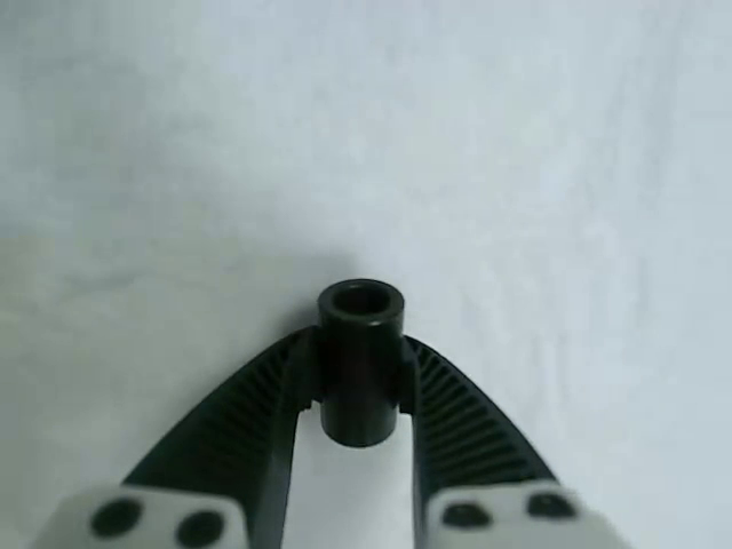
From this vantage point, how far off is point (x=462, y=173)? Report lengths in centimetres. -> 12.2 cm.
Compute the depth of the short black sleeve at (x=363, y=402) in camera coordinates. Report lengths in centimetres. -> 11.7 cm.
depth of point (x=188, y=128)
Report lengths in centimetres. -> 11.9 cm.
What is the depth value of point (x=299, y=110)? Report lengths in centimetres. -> 11.9 cm.
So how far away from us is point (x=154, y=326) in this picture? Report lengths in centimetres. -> 12.3 cm.
